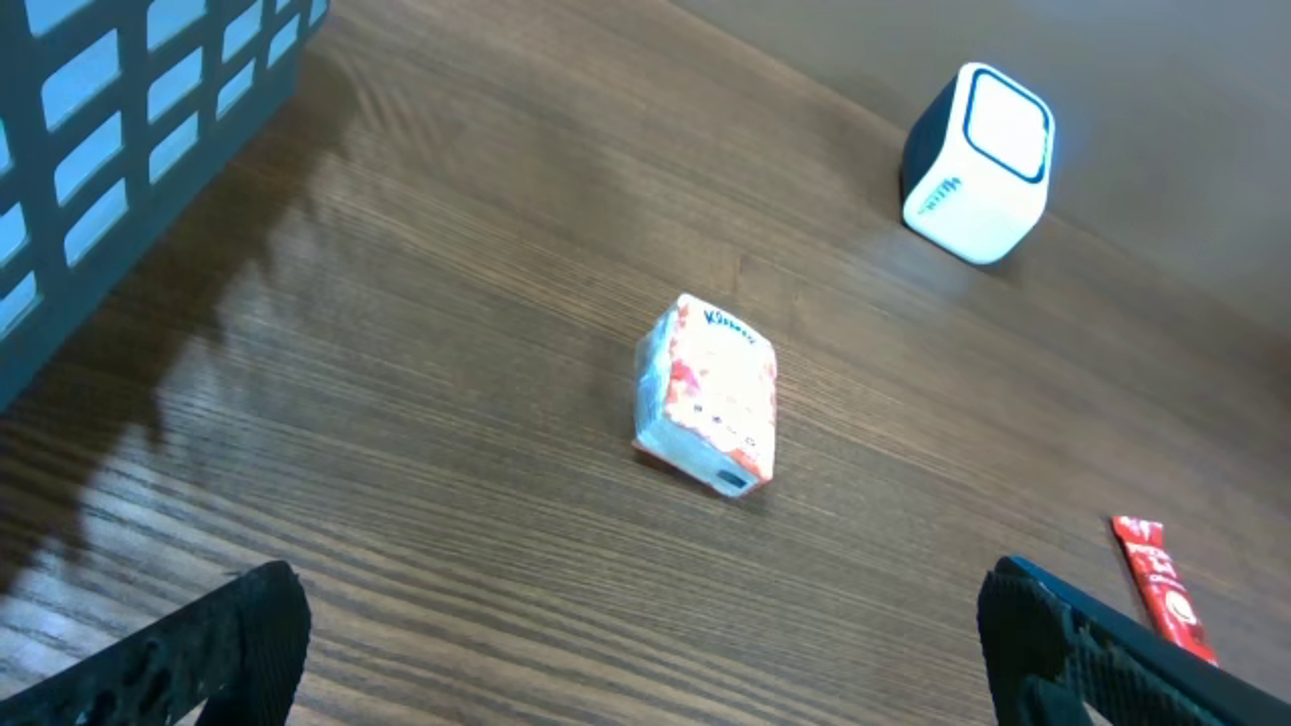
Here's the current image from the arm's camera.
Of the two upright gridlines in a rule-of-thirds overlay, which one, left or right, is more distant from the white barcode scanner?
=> left
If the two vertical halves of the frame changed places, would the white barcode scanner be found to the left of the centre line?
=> yes
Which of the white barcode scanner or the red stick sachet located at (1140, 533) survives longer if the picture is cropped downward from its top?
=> the red stick sachet
